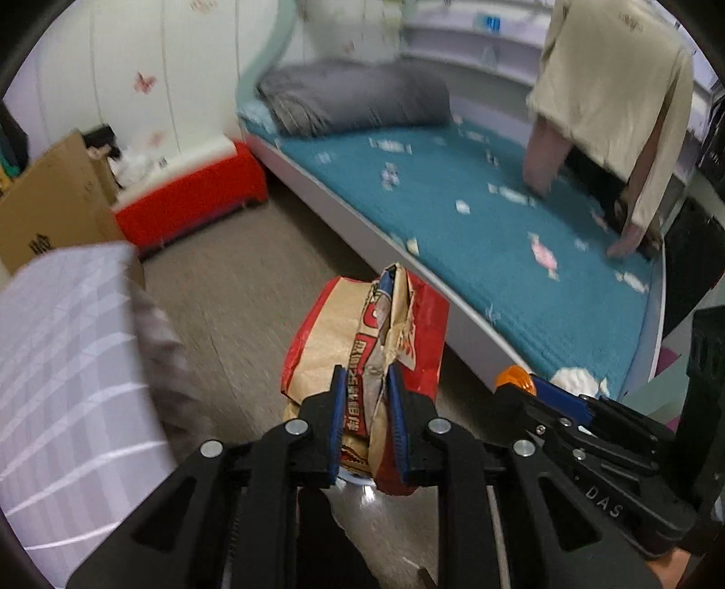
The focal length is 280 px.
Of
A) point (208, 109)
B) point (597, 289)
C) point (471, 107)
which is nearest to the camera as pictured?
point (597, 289)

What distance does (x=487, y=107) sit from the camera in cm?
122.3

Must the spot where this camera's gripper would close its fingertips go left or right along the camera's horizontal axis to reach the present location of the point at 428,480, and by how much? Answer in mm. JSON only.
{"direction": "right", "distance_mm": 19}

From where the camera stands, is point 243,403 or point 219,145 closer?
point 243,403

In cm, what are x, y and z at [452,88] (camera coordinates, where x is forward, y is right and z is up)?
(131.5, 55.3, 135.9)

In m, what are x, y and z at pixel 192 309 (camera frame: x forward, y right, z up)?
(0.940, -0.678, -0.029)

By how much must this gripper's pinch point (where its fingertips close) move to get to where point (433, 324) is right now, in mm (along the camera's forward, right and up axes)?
(17, 37, 23)

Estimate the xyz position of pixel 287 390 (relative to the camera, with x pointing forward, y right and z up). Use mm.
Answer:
(128, -38, -43)

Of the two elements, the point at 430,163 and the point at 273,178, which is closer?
the point at 430,163

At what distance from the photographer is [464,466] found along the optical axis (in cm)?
6.2

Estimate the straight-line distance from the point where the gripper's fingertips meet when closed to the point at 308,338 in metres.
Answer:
0.036

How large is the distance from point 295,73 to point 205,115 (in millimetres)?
561

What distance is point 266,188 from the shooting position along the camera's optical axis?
1329mm

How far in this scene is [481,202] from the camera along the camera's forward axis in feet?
2.403

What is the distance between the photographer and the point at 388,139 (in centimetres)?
101.3

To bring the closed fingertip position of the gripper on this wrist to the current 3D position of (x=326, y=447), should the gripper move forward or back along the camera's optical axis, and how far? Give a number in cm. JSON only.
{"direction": "back", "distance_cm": 5.6}

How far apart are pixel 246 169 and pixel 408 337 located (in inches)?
55.11

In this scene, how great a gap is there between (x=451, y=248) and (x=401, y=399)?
548 millimetres

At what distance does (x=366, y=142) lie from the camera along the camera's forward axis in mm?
984

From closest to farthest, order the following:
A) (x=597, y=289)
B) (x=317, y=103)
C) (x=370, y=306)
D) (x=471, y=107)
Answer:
(x=370, y=306)
(x=597, y=289)
(x=317, y=103)
(x=471, y=107)

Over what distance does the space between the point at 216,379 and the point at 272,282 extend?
0.434 meters

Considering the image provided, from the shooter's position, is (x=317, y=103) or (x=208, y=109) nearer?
(x=317, y=103)

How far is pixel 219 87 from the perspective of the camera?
101.1 cm

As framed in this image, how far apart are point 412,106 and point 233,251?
1.070m

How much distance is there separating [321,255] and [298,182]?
1.050 feet

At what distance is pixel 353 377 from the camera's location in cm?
12.2

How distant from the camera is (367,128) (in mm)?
1046
